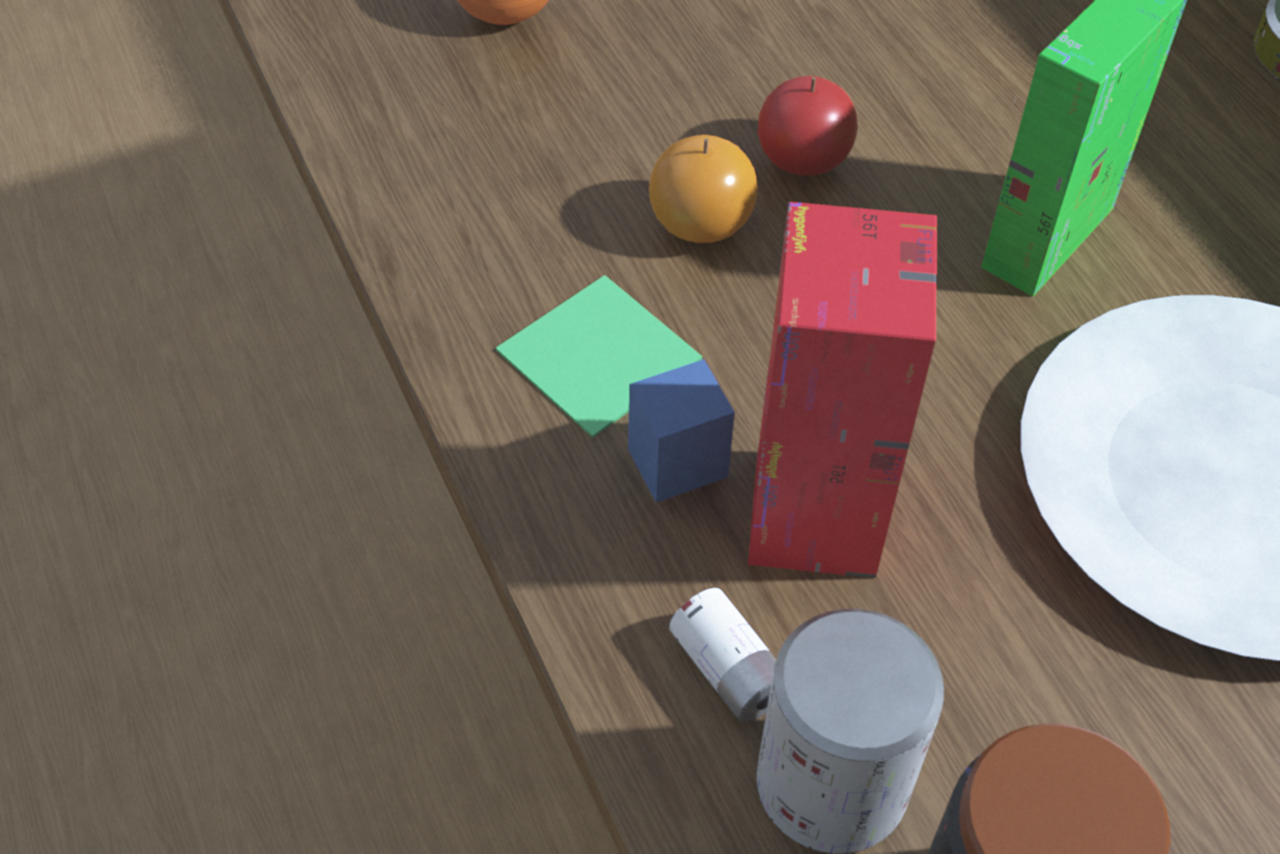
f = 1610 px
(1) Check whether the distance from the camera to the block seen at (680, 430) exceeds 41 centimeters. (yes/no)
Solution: yes
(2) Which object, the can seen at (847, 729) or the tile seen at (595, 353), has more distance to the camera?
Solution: tile
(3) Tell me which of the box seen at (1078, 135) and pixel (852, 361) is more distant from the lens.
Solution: box seen at (1078, 135)
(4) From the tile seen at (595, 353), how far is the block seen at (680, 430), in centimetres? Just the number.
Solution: 12.3
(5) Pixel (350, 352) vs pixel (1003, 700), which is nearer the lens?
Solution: pixel (1003, 700)
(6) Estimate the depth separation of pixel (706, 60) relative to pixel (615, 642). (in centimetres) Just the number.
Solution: 27.1
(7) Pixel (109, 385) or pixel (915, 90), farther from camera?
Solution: pixel (109, 385)
